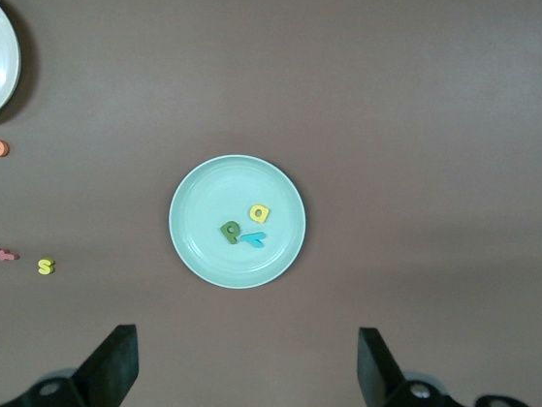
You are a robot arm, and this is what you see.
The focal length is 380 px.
Tell me the distance between the spot at pixel (408, 365) and the green plate at (200, 247).
37.8 cm
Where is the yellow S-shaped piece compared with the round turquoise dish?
to its left, and a bit lower
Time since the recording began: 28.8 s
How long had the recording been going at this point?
It had been going for 28.8 seconds.
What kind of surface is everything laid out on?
a plain, smooth grey-brown surface
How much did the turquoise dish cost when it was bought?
I can't tell its price from a photo.
